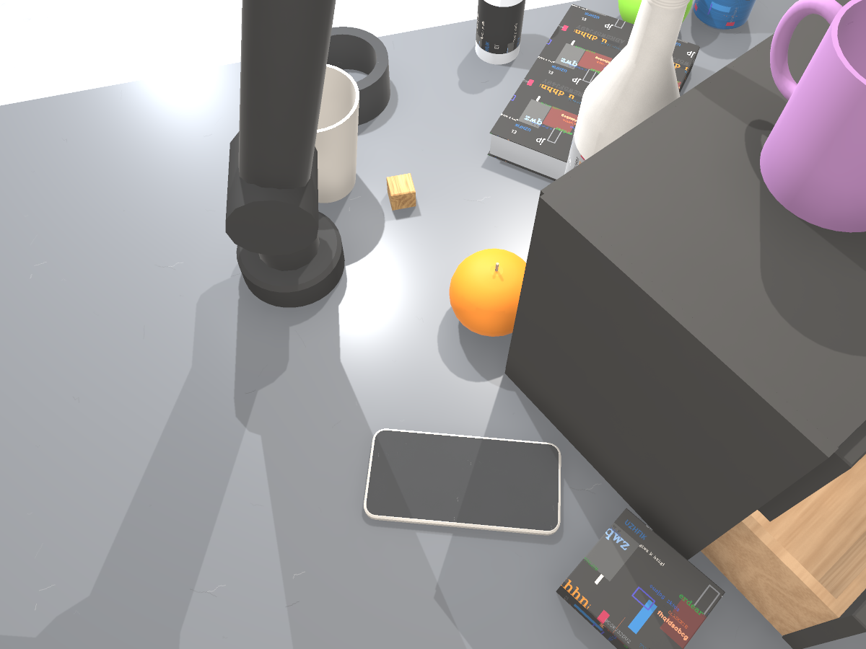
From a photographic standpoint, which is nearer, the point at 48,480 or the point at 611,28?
the point at 48,480

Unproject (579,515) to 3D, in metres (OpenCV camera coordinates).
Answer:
(0.118, 0.154, 0.611)

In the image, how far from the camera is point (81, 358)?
67.9cm

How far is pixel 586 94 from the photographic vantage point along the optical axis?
0.575 metres

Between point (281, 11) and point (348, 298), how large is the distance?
30.8cm

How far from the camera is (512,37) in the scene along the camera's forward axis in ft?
2.736

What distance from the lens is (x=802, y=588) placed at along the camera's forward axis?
0.499 metres

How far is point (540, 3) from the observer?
232.5 centimetres

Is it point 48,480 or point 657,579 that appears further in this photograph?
point 48,480

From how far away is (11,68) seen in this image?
2.184 metres

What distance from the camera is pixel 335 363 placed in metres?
0.677

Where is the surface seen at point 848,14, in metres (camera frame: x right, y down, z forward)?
(0.221, -0.165, 0.404)

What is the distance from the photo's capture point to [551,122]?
77.4cm

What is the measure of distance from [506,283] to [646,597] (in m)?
0.265

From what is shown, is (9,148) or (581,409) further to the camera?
(9,148)

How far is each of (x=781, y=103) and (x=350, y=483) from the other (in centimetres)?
42.4

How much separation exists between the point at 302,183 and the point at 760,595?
1.514 feet
